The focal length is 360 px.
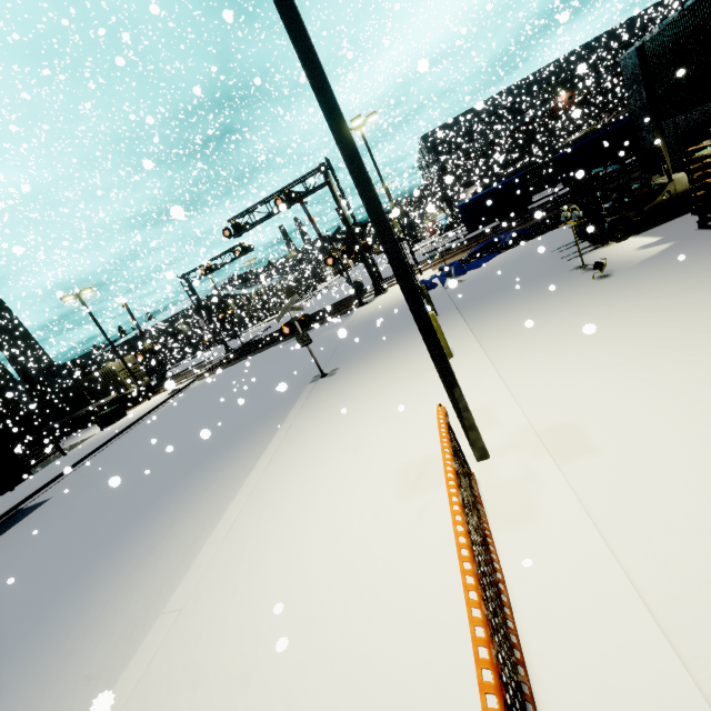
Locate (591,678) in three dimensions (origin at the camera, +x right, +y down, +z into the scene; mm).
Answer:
(1532, 2094, 2307)

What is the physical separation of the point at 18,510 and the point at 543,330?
2174 centimetres

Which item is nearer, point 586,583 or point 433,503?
point 586,583

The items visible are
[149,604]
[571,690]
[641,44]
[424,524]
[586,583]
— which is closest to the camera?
[571,690]

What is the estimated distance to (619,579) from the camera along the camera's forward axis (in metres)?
2.73

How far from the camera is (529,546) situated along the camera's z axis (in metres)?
3.29

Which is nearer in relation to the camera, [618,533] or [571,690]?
[571,690]

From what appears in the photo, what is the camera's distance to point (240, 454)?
9.57 meters

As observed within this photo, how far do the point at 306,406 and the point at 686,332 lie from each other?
803 centimetres

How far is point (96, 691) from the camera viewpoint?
443cm

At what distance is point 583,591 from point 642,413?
258 centimetres

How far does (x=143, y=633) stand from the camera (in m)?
4.98

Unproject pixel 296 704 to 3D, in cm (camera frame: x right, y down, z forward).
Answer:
(-50, 292, 297)

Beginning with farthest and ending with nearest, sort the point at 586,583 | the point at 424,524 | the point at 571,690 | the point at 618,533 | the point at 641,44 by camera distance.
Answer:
the point at 641,44, the point at 424,524, the point at 618,533, the point at 586,583, the point at 571,690

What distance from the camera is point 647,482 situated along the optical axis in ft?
11.5

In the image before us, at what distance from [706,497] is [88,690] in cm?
727

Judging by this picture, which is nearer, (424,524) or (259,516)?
(424,524)

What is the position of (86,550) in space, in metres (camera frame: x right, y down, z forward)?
(-6.44, 4.66, 8.50)

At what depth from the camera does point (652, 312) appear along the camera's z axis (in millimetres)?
6355

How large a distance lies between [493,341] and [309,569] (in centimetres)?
635

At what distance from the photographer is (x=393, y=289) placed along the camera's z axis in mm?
23484

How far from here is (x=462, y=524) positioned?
2516mm

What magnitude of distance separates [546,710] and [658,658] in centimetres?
78
